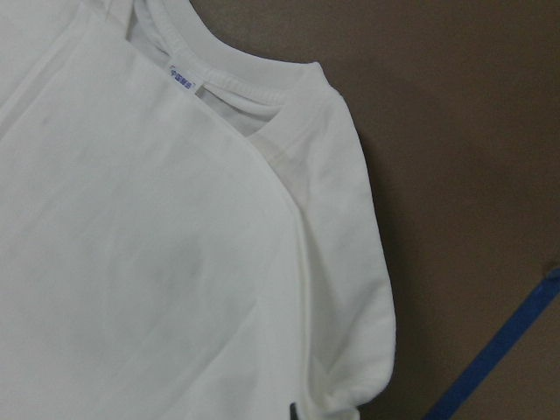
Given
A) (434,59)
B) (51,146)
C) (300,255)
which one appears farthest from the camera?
(51,146)

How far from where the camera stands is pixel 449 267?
0.742 feet

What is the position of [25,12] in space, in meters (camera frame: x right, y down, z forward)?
(-0.193, -0.148, 0.304)

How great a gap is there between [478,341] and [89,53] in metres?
0.310

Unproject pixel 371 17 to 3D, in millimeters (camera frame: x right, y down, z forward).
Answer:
(55, -117, 247)

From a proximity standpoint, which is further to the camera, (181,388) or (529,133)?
(181,388)

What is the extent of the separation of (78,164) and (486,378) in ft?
0.961

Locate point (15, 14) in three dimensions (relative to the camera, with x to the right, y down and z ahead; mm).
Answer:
(-203, -149, 307)

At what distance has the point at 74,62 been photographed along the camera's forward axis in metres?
0.289

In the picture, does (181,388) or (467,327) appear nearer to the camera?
(467,327)

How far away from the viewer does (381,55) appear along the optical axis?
0.244 meters

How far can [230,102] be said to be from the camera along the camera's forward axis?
0.264 meters

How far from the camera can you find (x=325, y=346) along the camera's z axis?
187 millimetres

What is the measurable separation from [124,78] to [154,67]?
0.022 meters

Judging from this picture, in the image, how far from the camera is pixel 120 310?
273 millimetres

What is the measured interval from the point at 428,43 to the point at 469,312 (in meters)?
0.156

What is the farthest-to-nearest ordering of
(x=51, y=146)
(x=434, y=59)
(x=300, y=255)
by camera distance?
(x=51, y=146) > (x=434, y=59) > (x=300, y=255)

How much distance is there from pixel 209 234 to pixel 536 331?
0.636 ft

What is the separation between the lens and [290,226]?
22.8cm

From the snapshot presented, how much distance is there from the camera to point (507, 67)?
0.743 feet

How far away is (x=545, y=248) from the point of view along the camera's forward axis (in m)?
0.215

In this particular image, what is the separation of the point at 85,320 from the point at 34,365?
0.054m
